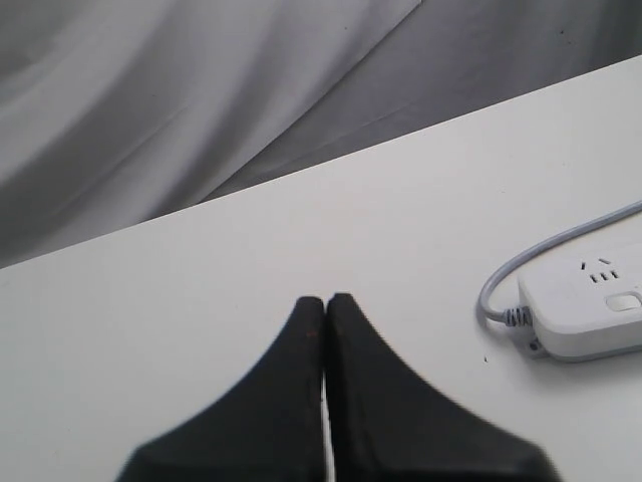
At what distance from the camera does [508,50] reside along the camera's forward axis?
1222mm

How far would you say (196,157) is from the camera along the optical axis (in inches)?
44.25

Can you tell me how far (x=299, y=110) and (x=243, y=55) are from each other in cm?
18.0

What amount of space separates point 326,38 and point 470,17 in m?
0.35

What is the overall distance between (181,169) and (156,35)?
0.28 meters

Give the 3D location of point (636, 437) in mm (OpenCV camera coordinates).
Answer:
(165, 114, 259)

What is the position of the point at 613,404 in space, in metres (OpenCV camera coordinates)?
(0.163, 0.103, 0.277)

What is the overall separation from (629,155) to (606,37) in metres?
0.95

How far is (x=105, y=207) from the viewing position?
112.7 cm

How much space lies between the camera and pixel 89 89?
1.01m

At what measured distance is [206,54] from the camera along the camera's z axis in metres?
1.03

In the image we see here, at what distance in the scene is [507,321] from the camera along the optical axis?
324 millimetres

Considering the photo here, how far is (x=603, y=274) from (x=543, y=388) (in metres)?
0.08

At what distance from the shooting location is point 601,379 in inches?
11.42

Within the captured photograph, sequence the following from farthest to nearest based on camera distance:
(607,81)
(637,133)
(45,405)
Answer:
(607,81), (637,133), (45,405)

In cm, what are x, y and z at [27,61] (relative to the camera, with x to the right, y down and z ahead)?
(-56.9, -30.6, 97.3)

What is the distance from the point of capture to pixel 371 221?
0.51m

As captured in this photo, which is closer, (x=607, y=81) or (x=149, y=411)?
(x=149, y=411)

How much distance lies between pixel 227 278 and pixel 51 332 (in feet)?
0.64

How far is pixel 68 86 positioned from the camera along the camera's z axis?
1001 mm

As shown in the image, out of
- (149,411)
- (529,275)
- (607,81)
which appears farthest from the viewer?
(607,81)

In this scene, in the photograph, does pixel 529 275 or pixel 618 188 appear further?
pixel 618 188

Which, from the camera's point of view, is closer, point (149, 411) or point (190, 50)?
point (149, 411)
